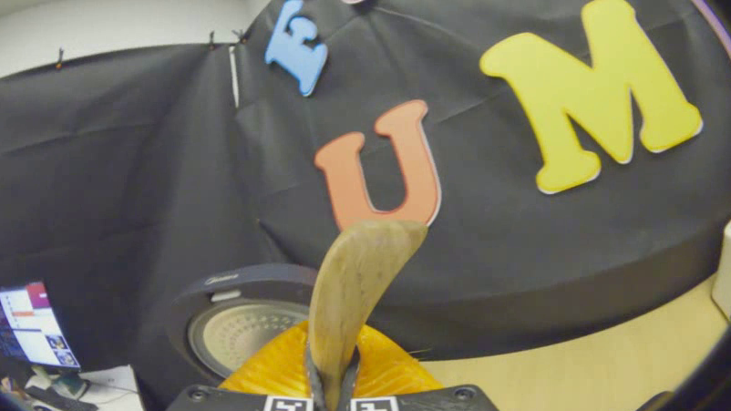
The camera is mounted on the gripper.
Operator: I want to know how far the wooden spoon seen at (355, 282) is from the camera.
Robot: 9.2 centimeters.
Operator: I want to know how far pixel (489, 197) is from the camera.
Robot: 52.4 centimeters.
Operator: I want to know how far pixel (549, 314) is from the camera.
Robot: 47.0 centimeters.
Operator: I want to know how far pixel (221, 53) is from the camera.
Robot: 100.2 centimeters.
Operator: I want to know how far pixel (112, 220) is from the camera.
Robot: 66.7 centimeters.
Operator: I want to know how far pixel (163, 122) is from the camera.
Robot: 82.3 centimeters.
